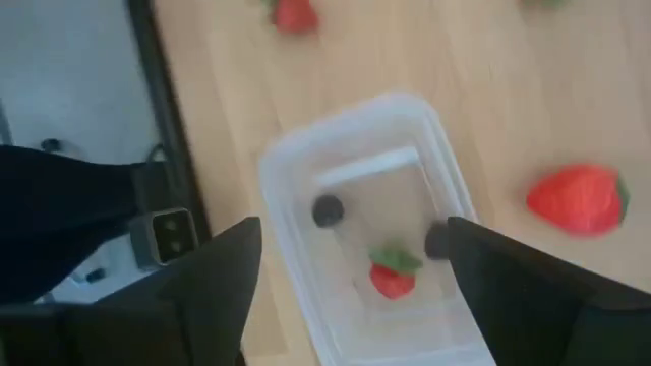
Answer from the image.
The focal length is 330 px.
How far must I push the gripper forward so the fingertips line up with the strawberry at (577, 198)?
6.8 centimetres.

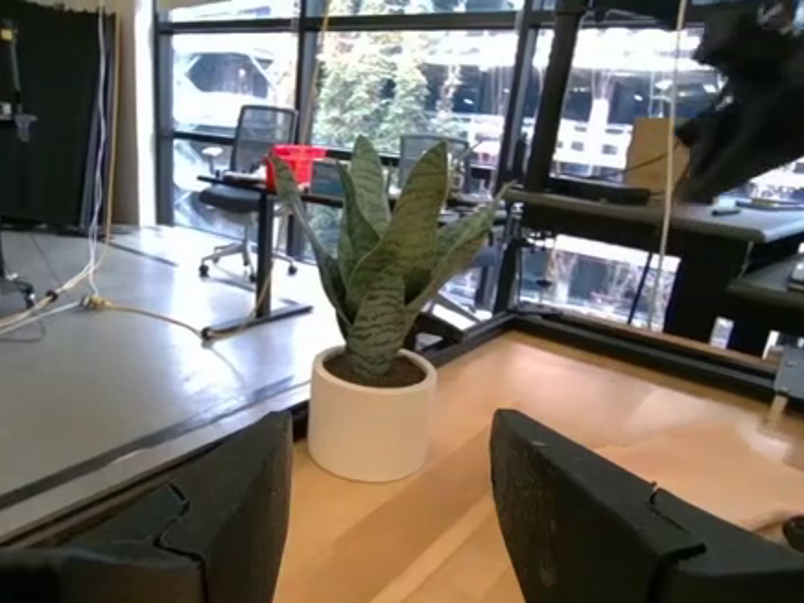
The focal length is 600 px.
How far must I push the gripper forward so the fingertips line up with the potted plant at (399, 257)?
30.7 centimetres.

